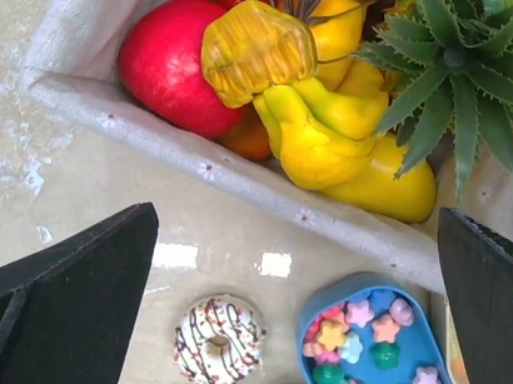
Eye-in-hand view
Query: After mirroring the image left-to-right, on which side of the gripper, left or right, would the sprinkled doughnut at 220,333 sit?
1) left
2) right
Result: 2
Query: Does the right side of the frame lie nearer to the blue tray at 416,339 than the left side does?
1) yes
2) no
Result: 1
